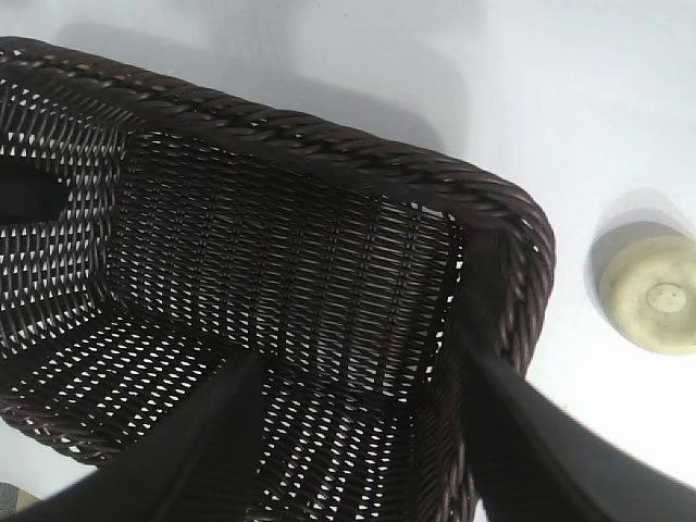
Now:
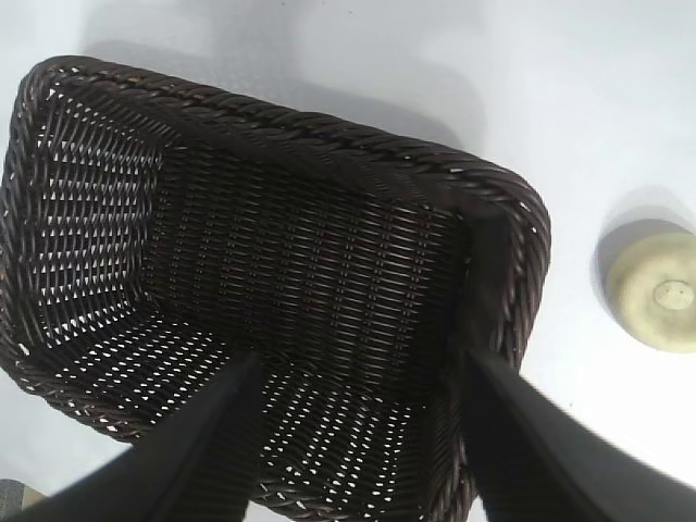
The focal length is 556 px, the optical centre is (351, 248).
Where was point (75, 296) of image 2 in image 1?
[32, 300]
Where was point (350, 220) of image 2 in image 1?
[332, 218]
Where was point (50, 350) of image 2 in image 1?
[5, 361]
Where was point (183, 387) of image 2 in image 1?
[151, 401]
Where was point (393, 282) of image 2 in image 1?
[378, 286]
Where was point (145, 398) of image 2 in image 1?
[110, 414]
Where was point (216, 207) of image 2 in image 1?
[187, 202]
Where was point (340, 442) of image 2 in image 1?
[321, 459]
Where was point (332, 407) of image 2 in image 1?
[313, 419]
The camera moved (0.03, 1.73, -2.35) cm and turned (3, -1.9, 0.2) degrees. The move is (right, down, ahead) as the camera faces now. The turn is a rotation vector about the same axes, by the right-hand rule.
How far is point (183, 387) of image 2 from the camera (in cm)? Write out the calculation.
Same point in image 1: (151, 401)
Lens distortion: small
Without the rotation = (151, 401) rotated by (-3, 1.9, -0.2) degrees = (169, 432)
Disparity in y = 432 - 387 = 45 px
Pixels from centre = 432 - 248 = 184 px
Depth = (focal length * move down - pixels from centre * move ahead) / disparity = (556 * 1.73 - 184 * (-2.35)) / 45 = (961.88 - (-432.4)) / 45 = 1394.28 / 45 = 31.0 cm
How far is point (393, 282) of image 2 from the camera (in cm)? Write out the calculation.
Same point in image 1: (378, 286)
Lens distortion: small
Without the rotation = (378, 286) rotated by (-3, 1.9, -0.2) degrees = (397, 315)
Disparity in y = 315 - 282 = 33 px
Pixels from centre = 315 - 248 = 67 px
Depth = (focal length * move down - pixels from centre * move ahead) / disparity = (556 * 1.73 - 67 * (-2.35)) / 33 = (961.88 - (-157.45)) / 33 = 1119.33 / 33 = 33.9 cm
